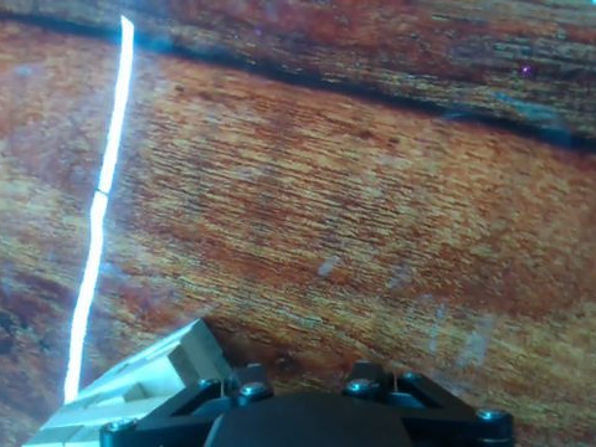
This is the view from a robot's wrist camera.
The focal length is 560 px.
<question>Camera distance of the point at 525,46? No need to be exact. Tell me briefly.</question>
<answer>Depth: 0.25 meters.</answer>
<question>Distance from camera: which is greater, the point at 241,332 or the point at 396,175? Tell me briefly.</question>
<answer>I think the point at 241,332.</answer>
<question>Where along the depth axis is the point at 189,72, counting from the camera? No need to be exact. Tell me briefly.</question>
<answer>Estimated at 0.30 meters.</answer>
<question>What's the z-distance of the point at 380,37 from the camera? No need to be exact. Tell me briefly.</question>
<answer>It's roughly 0.27 meters from the lens.</answer>
